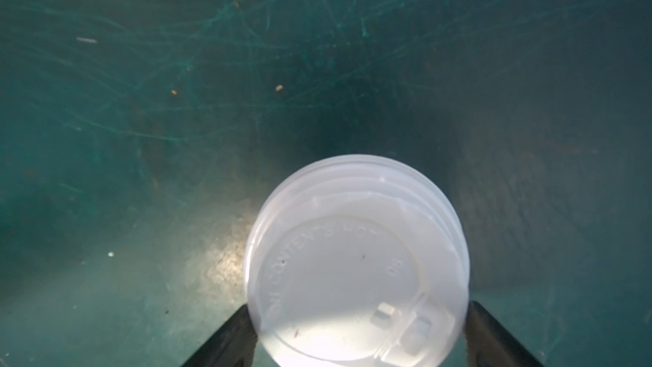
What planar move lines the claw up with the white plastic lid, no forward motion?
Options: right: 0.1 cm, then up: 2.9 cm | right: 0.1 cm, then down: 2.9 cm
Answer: right: 0.1 cm, then up: 2.9 cm
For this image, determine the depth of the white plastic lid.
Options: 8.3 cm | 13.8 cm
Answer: 8.3 cm
